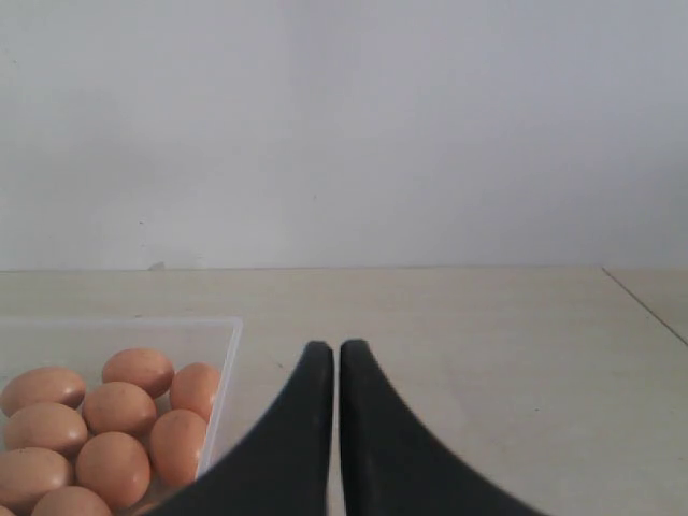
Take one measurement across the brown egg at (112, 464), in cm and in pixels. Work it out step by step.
True size ≈ 5.0 cm
Edge pixels: (85, 444), (145, 490)
Apparent size = √((145 - 85)² + (490 - 444)²) = 76 px
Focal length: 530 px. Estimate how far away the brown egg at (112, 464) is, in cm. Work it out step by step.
Distance = focal length · true size / apparent size = 530 · 5.0 / 76 = 34.9 cm
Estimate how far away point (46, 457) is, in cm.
33.3
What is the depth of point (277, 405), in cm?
8.7
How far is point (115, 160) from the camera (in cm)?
62.8
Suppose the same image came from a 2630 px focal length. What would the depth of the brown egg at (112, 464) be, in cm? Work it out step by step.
Distance = focal length · true size / apparent size = 2630 · 5.0 / 76 = 173.0 cm
